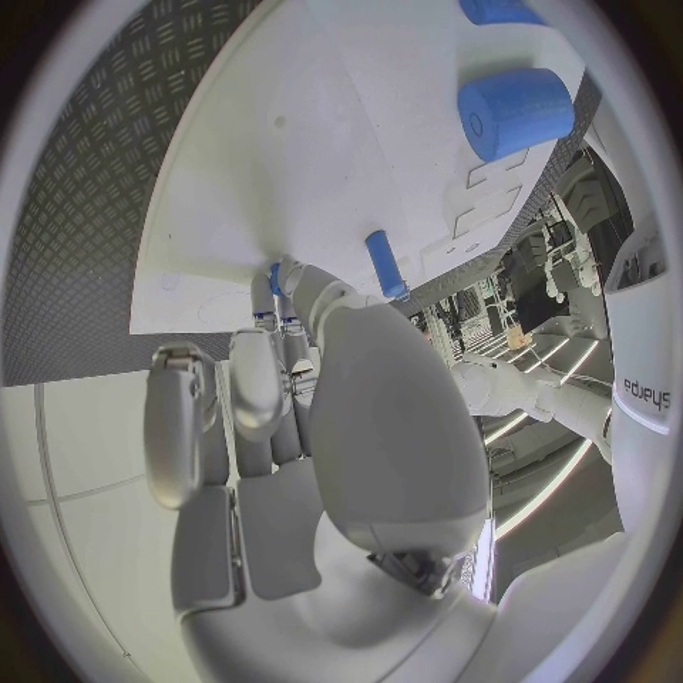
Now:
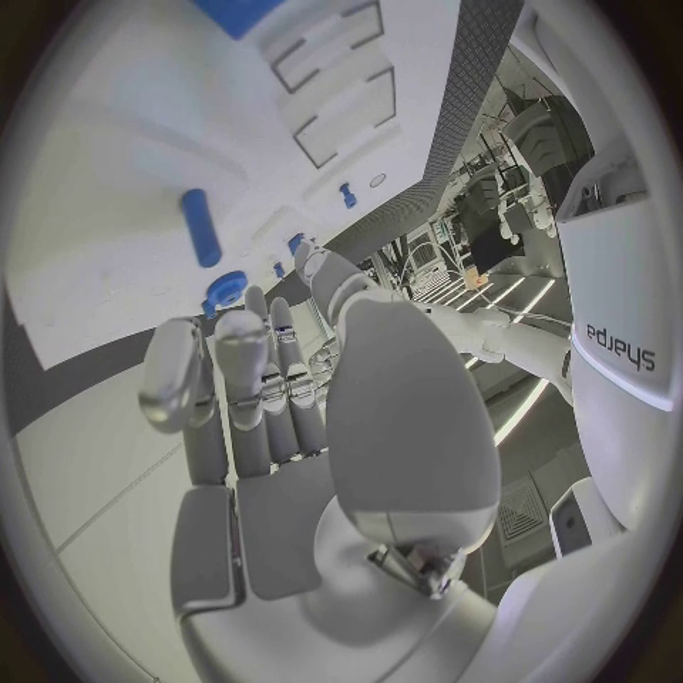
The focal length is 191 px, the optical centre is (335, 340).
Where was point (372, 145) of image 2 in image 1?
[480, 223]
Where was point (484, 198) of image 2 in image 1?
[532, 255]
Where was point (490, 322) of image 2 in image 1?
[543, 381]
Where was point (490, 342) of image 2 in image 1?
[542, 400]
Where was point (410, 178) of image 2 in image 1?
[491, 246]
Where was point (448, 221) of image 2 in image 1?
[494, 275]
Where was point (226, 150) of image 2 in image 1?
[406, 205]
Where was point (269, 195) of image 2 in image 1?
[405, 246]
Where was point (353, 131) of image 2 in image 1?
[483, 217]
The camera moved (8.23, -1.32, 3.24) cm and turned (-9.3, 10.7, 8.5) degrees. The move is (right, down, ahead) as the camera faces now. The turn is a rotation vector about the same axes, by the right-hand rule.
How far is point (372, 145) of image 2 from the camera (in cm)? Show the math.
Same point in image 1: (480, 223)
Lens distortion: too large to triangulate
Estimated depth: about 14.1 cm
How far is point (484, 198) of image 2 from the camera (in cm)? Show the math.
Same point in image 1: (532, 255)
Lens distortion: too large to triangulate
Estimated depth: about 147.2 cm
